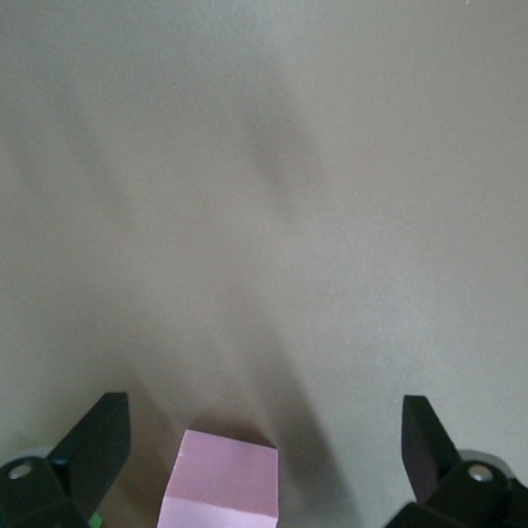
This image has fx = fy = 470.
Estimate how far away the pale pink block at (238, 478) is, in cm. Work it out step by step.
Actual span ~ 6.3 cm
Endpoints: (170, 478), (277, 478)
Span in the image = 277 - 170 = 107 px
Depth = focal length * actual span / span in the image = 470 * 6.3 / 107 = 27.7 cm
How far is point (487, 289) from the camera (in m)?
0.287
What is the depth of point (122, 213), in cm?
26.8
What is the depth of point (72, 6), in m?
0.244
